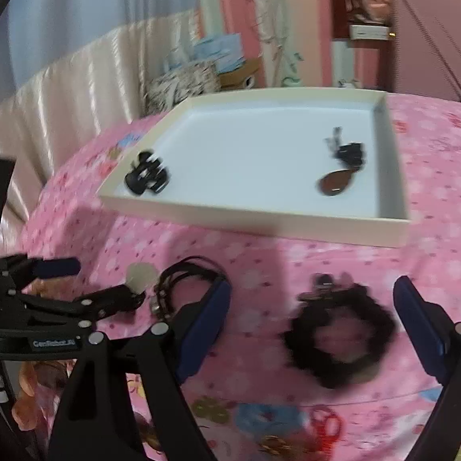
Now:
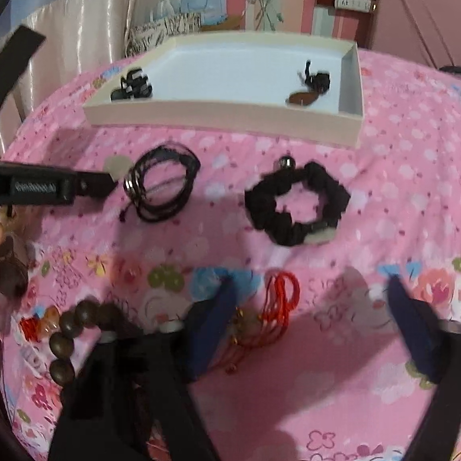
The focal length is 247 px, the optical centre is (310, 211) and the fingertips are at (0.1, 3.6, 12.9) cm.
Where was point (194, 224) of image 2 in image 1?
[231, 357]
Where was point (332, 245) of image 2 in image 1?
[376, 379]
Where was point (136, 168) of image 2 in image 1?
[160, 286]
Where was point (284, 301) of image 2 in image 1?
[328, 437]
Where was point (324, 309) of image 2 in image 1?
[367, 438]
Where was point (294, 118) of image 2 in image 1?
[332, 225]
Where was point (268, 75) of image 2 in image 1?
[295, 146]
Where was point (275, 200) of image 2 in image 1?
[315, 333]
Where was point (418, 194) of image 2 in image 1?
out of view
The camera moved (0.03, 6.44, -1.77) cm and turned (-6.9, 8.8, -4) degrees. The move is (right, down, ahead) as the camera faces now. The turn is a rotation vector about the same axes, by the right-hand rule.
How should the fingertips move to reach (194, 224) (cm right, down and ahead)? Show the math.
Match in image 1: (231, 357)
Lens distortion: too large to triangulate
Depth ≈ 15.0 cm
Right of the camera ≈ -7.6 cm
Down from the camera ≈ 0.9 cm
Offset = (right, down, depth) − fingertips = (-7.6, 0.9, 15.0) − (0.1, 3.6, 12.9) = (-7.7, -2.7, 2.1) cm
Between the fingers? no
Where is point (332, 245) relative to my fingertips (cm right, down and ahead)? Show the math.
Match in image 1: (376, 379)
Lens distortion: too large to triangulate
Depth ≈ 15.2 cm
Right of the camera = (x − centre x) × depth ÷ focal length = (332 − 310) × 15.2 ÷ 247 = 1.4 cm
Down from the camera = (y − centre y) × depth ÷ focal length = (245 − 211) × 15.2 ÷ 247 = 2.1 cm
Offset = (right, down, depth) − fingertips = (1.4, 2.1, 15.2) − (0.1, 3.6, 12.9) = (1.3, -1.5, 2.3) cm
Between the fingers? no
